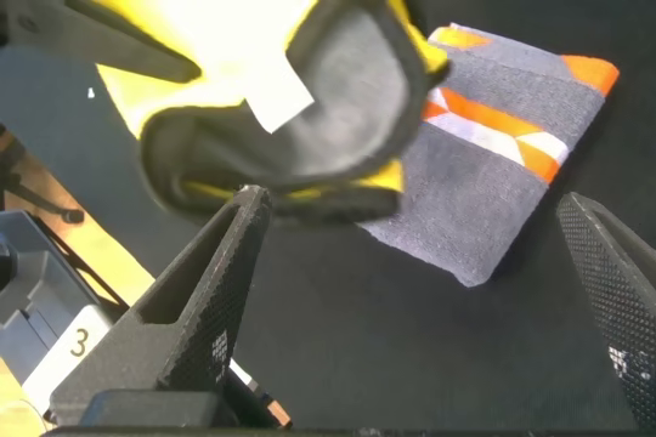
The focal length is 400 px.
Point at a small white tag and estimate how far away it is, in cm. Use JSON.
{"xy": [85, 333], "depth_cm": 49.7}
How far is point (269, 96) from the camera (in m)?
0.168
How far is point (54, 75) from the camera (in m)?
0.586
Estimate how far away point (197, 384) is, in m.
0.078
